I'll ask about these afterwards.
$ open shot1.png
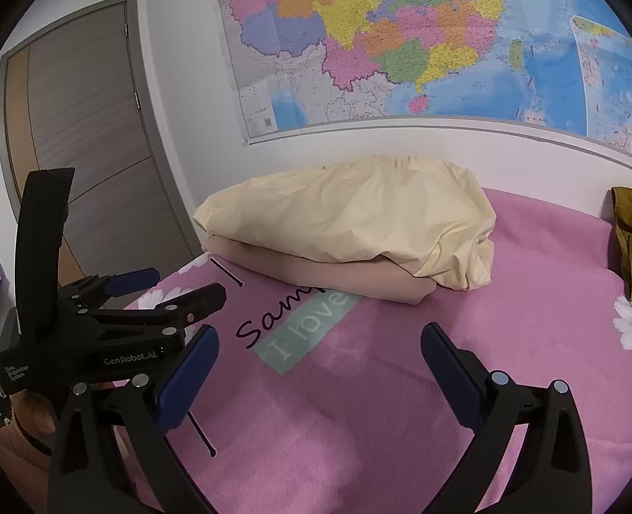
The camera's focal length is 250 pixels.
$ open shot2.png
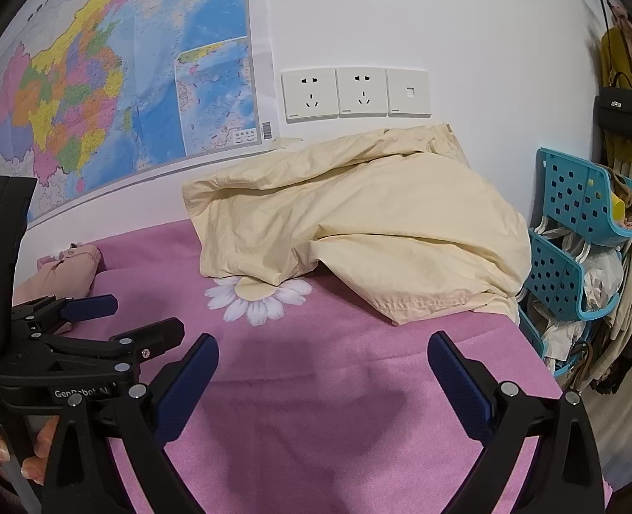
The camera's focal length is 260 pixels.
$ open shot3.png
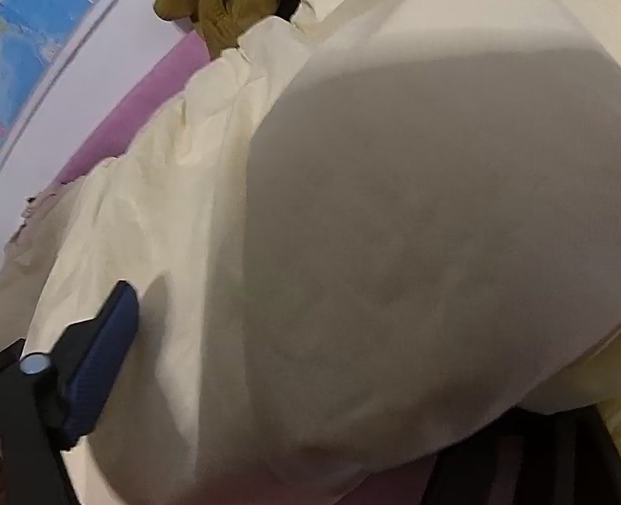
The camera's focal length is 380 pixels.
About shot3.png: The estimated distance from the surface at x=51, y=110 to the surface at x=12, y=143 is 11.2 cm.
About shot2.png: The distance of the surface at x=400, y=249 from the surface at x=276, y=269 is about 14.6 cm.
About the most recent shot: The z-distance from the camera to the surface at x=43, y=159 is 50.5 cm.
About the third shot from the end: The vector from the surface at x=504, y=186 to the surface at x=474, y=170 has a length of 5.8 cm.
